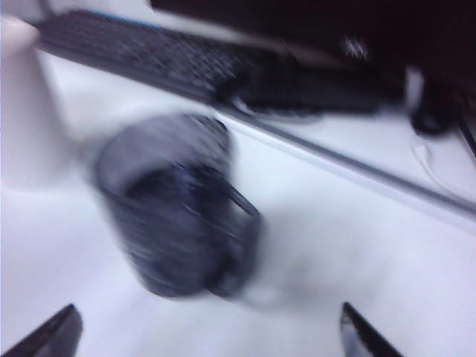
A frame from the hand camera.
For the black cup, what's the left/right correction for the gripper? -> left by 0.7 inches
How far is the fingertip position from the keyboard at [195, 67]? -> roughly 14.3 inches
What's the approach distance from the fingertips to the black cup? -> roughly 2.8 inches
